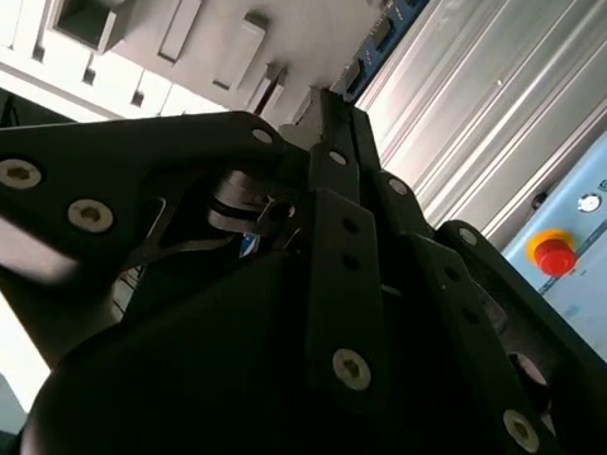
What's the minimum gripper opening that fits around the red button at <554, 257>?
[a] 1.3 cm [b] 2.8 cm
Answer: [b]
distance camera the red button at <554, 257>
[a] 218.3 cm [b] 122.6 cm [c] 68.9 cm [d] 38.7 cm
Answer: [d]
